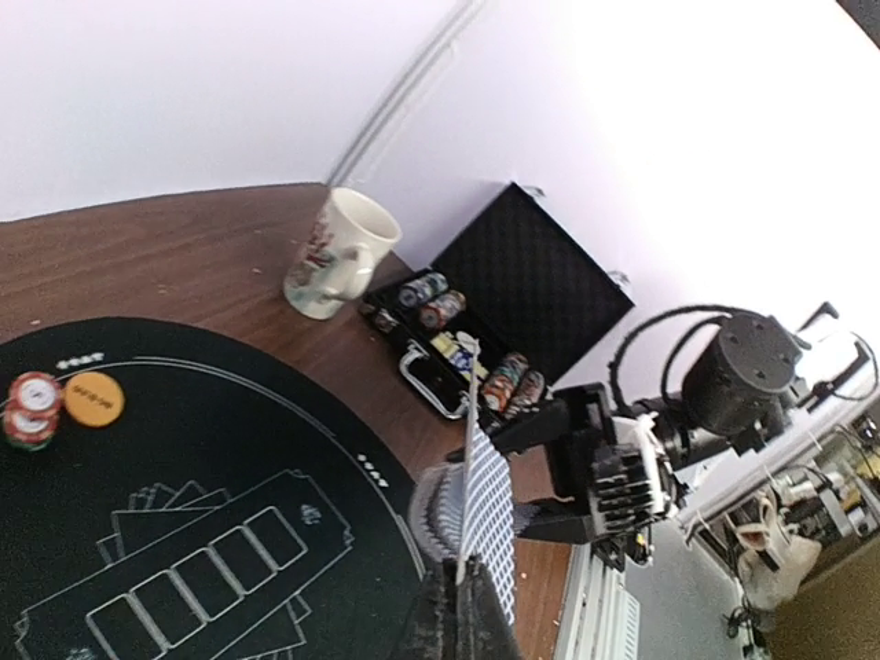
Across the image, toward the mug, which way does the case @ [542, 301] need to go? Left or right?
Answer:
left
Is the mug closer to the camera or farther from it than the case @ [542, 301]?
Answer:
closer
